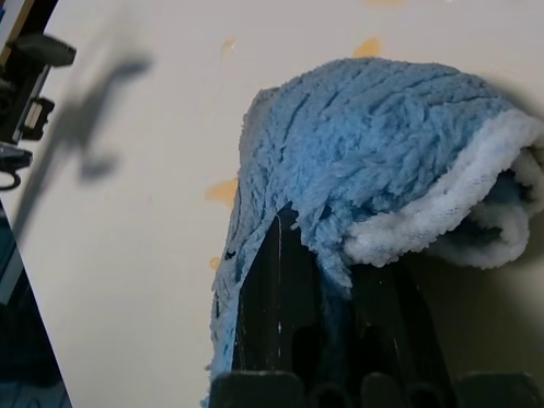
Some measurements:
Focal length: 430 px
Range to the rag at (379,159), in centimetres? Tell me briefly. The rag at (379,159) lies at roughly 9.6 centimetres from the camera.
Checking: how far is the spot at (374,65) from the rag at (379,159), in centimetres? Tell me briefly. The distance from the spot at (374,65) to the rag at (379,159) is 3.7 centimetres.
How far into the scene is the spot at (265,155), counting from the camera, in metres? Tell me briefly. The spot at (265,155) is at a depth of 0.124 metres.
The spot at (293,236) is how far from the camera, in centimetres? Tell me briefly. From where the picture was taken, the spot at (293,236) is about 9.8 centimetres away.
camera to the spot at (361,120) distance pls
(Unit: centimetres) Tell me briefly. The camera sees the spot at (361,120) at a depth of 10.2 centimetres.
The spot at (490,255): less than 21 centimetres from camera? Yes
